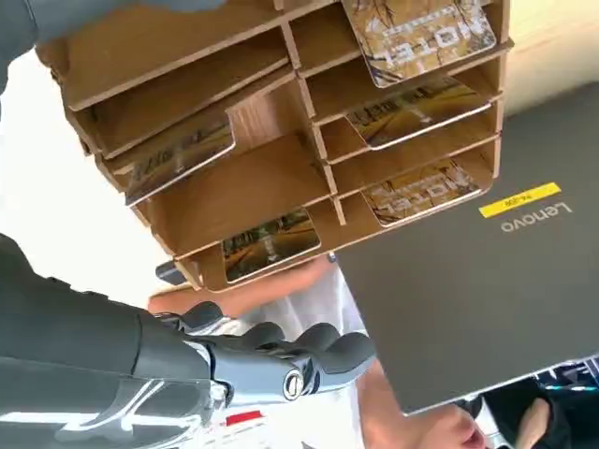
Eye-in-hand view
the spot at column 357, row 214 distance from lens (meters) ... 0.254
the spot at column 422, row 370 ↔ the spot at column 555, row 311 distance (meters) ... 0.110
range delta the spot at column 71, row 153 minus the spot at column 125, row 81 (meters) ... 0.142
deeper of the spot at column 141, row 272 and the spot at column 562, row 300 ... spot at column 141, row 272
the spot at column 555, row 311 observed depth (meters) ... 0.321
